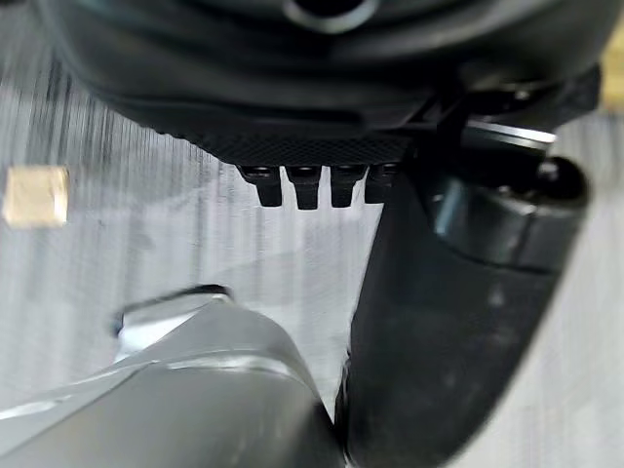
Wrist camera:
Report the depth value at the spot at (x=5, y=344). Tell me briefly. The depth is 55.3 centimeters.
Are the camera and the spot at (x=51, y=264) separated by more than 100 centimeters? Answer yes or no. No
Estimate the depth separation of the spot at (x=400, y=445) relative to the spot at (x=512, y=212). Tell me briefly. by 2.9 centimeters
How far back from the lens is the spot at (x=564, y=52)? Tell me briefly. 4.1 centimeters or so.
Along the viewing direction, how far away is the spot at (x=509, y=193)? Tell me briefly. Roughly 4.3 centimeters.
What depth would a depth sensor at the camera report for the spot at (x=101, y=125)? Tell me briefly. About 62.5 centimeters.
